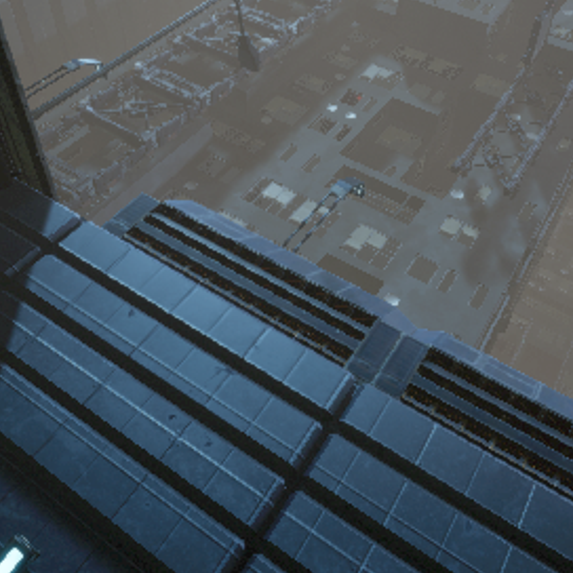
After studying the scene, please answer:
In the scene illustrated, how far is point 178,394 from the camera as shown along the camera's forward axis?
10793 millimetres

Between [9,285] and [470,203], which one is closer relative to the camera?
[9,285]

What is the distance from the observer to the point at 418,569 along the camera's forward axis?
374 inches

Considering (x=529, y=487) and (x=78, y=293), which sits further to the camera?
(x=78, y=293)

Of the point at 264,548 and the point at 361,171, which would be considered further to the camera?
the point at 361,171

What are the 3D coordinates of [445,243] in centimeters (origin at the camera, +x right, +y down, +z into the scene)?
(740, -213, 3108)

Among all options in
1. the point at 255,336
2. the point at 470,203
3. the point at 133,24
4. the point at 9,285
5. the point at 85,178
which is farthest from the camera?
the point at 133,24

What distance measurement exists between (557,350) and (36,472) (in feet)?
174

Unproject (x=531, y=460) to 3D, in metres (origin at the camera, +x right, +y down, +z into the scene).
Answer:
(3.77, 2.54, 10.84)

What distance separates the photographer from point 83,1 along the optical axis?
161ft

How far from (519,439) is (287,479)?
140 inches

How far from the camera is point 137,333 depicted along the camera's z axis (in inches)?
448

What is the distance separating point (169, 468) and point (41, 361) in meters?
2.76

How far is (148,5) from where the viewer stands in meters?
56.7

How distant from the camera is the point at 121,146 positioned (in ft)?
109

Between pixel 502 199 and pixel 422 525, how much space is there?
2589 cm

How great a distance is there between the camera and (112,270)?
39.8ft

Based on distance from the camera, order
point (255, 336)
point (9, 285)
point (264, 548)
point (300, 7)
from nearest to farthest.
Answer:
point (264, 548) < point (255, 336) < point (9, 285) < point (300, 7)

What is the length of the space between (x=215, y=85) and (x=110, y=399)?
85.4 feet

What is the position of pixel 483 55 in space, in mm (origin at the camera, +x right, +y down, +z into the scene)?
(12294, -14328, 39418)

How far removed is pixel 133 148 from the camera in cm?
3298

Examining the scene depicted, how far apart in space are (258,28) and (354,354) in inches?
1226

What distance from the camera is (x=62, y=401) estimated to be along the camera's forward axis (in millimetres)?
10890
